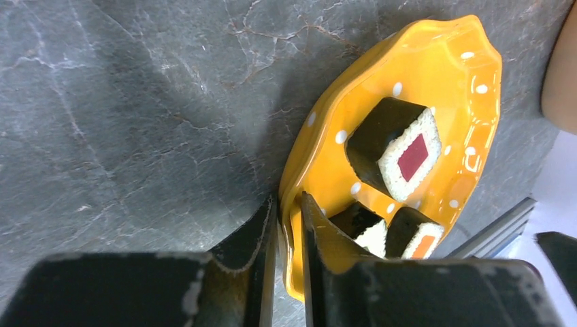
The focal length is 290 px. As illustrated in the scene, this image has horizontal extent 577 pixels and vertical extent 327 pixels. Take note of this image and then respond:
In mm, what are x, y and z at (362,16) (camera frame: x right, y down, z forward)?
(33, -70, 139)

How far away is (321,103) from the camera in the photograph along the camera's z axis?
130 mm

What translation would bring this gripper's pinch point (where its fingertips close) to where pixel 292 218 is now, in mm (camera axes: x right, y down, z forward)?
(2, 7, -5)

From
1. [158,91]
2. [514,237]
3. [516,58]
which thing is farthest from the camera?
[514,237]

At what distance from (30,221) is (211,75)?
0.252 ft

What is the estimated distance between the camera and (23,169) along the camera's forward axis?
0.088 metres

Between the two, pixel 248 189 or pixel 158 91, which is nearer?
pixel 158 91

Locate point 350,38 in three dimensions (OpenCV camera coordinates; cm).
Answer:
(2.7, -6.0, 14.0)

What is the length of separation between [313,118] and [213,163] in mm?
47

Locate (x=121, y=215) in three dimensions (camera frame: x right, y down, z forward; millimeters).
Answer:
(-65, 20, 111)

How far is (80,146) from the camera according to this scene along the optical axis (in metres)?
0.094

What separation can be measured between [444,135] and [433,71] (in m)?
0.060

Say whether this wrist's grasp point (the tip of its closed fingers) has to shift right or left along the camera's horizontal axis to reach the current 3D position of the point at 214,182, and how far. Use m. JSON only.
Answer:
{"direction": "left", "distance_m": 0.032}

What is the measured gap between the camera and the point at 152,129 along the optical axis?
10.5 centimetres

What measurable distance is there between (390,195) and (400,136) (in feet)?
0.108

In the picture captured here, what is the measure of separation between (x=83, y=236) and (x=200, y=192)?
0.145 ft

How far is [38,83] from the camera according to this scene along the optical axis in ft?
0.271

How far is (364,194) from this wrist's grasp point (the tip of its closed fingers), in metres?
0.055

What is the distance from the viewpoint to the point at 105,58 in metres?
0.089

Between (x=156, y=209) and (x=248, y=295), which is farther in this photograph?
(x=156, y=209)

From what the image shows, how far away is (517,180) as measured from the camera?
1.319ft

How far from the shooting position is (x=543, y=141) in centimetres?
39.9

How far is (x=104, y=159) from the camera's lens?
0.327ft

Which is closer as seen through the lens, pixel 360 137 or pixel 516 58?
pixel 360 137

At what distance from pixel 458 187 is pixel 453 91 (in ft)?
0.281

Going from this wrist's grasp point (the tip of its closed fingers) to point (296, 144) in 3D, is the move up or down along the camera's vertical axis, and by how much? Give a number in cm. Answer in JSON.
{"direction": "up", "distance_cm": 2.9}

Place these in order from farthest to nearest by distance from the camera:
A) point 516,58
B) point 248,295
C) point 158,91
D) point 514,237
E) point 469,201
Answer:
point 514,237
point 469,201
point 516,58
point 158,91
point 248,295
